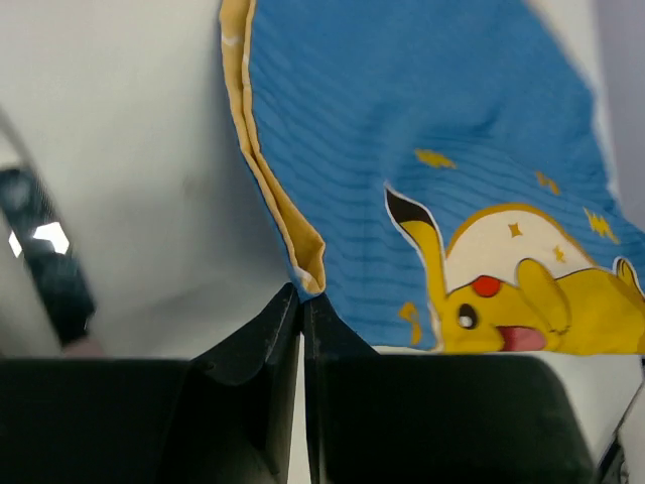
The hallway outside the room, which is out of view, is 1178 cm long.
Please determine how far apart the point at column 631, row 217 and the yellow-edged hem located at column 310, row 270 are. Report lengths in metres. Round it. 0.69 meters.
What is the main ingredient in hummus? Chickpeas
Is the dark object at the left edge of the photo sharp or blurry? Blurry
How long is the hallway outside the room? The hallway is 1178 cm long.
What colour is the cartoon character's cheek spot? Red
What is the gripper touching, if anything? The gripper's tips are at the corner of a piece of cloth.
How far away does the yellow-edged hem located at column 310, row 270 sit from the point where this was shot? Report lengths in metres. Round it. 0.14 meters.
